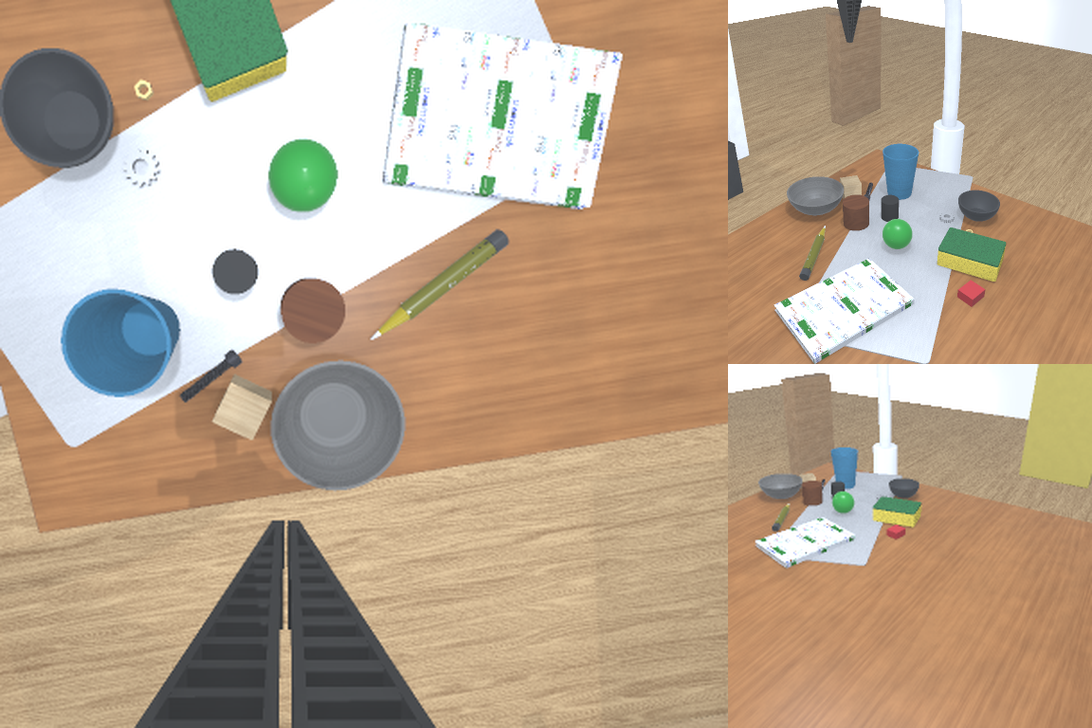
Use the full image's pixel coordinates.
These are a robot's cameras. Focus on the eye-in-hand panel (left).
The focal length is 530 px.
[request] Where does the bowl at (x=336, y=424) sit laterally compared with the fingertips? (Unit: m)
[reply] right by 0.048 m
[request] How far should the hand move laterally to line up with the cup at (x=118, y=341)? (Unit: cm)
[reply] left by 14.7 cm
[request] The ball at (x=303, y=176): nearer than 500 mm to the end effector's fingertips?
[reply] yes
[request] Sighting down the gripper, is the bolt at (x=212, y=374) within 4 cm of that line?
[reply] no
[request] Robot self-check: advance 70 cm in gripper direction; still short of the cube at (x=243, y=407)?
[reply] no
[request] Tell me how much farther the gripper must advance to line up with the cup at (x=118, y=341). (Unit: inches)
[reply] approximately 13.0 in
